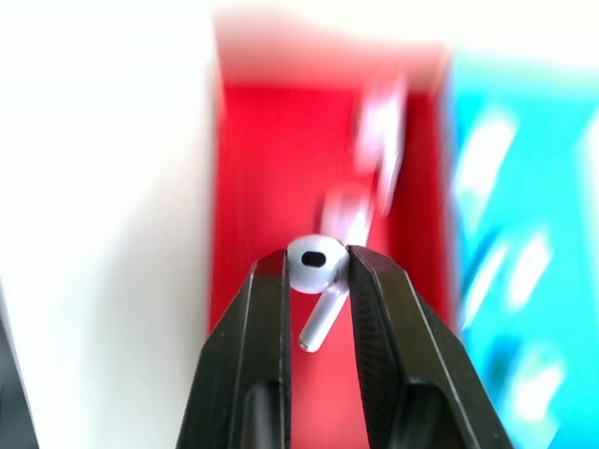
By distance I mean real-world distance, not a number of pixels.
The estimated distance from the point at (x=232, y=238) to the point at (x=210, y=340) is 3.4 inches.
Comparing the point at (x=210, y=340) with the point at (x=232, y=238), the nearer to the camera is the point at (x=210, y=340).
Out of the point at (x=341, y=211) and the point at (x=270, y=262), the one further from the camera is the point at (x=341, y=211).
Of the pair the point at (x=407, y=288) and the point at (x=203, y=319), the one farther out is the point at (x=203, y=319).
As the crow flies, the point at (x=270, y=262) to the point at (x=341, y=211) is 3.0 inches.
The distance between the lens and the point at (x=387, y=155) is 6.2 inches.
